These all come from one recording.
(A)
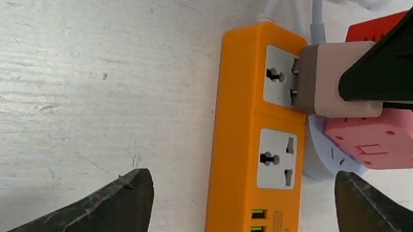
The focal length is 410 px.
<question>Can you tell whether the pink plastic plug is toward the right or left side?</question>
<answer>right</answer>
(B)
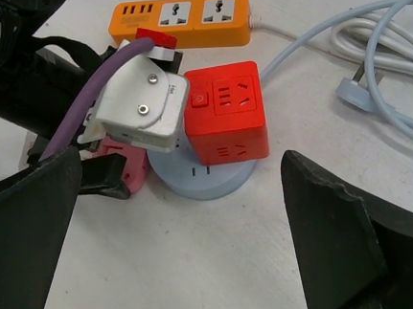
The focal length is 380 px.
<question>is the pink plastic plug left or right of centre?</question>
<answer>left</answer>
